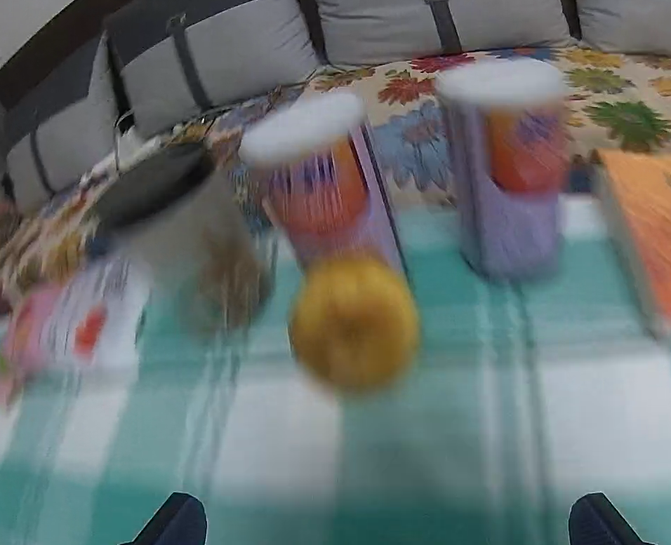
distance from camera to the point at (489, 35): 81.8 cm.
the point at (584, 400) to the point at (667, 431) straight line: 4.6 cm.
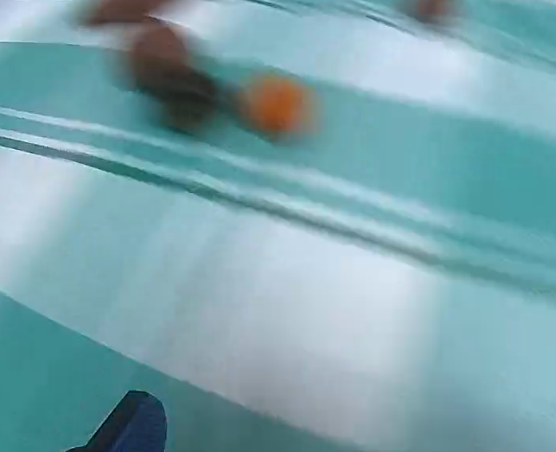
distance from camera to the point at (337, 206): 20.4 cm.
the point at (427, 253) to the point at (459, 356) straight line: 4.5 cm.
